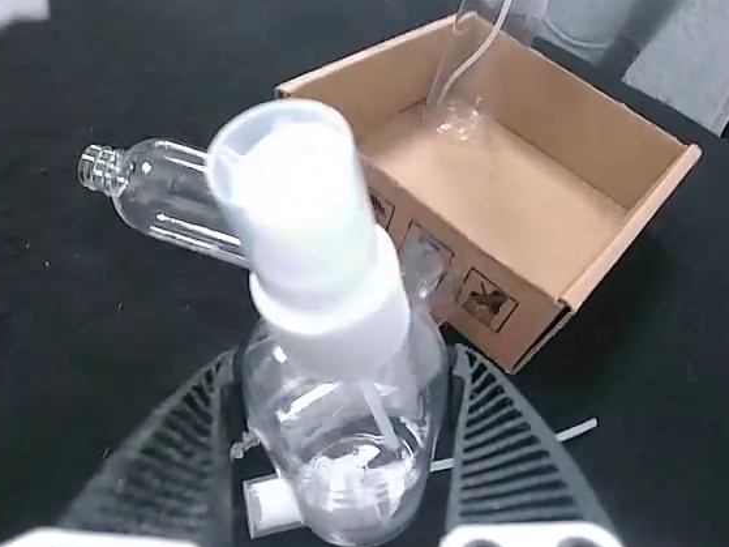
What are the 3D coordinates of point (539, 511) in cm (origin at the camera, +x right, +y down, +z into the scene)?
(2.4, 3.3, 8.4)

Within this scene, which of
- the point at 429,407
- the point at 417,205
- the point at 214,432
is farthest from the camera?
the point at 417,205

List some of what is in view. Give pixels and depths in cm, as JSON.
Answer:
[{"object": "capped bottle", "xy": [339, 441], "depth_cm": 11.5}]

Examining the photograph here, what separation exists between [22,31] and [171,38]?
0.076 meters

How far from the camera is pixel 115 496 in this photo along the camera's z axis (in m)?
0.084

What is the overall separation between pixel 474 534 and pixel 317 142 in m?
0.055

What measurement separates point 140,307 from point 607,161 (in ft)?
0.846

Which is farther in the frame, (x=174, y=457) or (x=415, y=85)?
(x=415, y=85)

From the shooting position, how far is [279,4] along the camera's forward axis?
37.9 centimetres

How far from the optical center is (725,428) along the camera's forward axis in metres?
0.261

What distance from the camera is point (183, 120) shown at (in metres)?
0.299

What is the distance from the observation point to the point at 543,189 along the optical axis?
0.332 metres

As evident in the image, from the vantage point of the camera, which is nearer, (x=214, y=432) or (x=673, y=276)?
(x=214, y=432)

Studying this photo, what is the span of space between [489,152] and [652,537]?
207 mm

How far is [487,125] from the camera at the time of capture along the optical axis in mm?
353

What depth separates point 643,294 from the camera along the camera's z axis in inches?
11.70

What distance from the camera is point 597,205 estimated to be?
13.18 inches

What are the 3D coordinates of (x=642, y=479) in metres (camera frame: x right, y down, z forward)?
(0.109, 0.081, 0.237)
